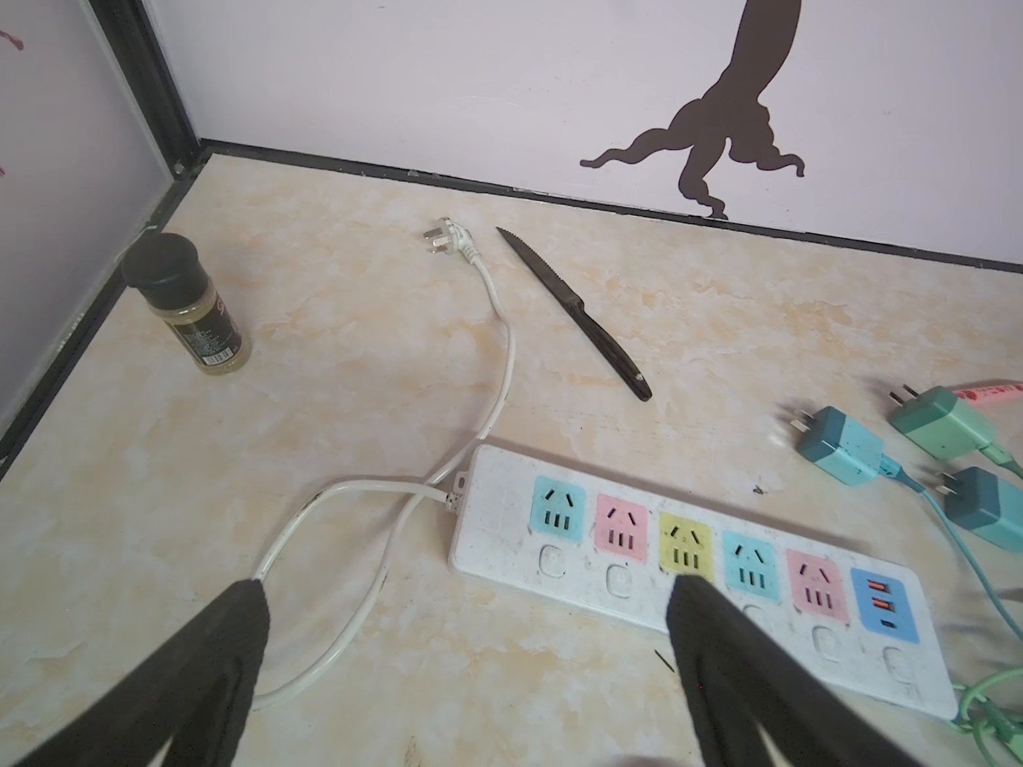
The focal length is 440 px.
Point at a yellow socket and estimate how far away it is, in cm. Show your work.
Pixel: (685, 548)
Endpoints: (659, 546), (712, 546)
Size in pixels = 712 - 659 = 53 px
Physical size: about 3.5 cm
Depth = focal length * physical size / size in pixels = 440 * 3.5 / 53 = 29.1 cm
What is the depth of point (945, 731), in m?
0.268
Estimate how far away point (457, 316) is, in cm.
39.8
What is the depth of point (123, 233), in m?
0.454
